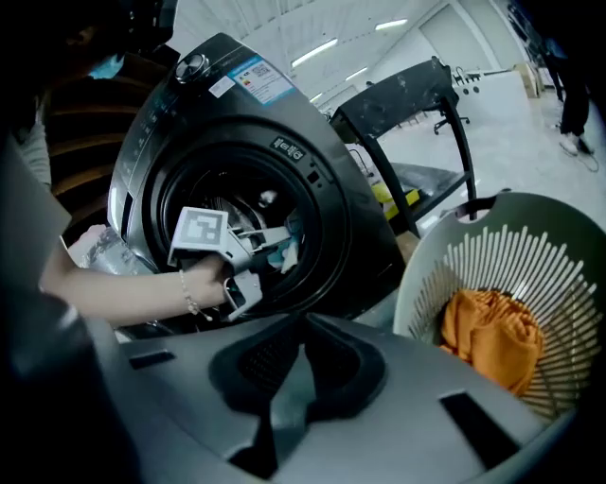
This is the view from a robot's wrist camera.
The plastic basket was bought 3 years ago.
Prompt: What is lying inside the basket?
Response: An orange cloth is lying inside the basket.

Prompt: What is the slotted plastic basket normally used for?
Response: It is normally used for holding and carrying laundry.

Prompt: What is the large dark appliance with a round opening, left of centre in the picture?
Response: A washing machine.

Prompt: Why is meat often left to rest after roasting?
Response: Resting helps the meat keep its juices when it is cut.

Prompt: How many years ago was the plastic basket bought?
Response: The plastic basket was bought 3 years ago.

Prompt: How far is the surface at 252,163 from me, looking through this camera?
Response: ~0.221 meters

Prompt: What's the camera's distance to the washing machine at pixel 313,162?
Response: ~0.229 meters

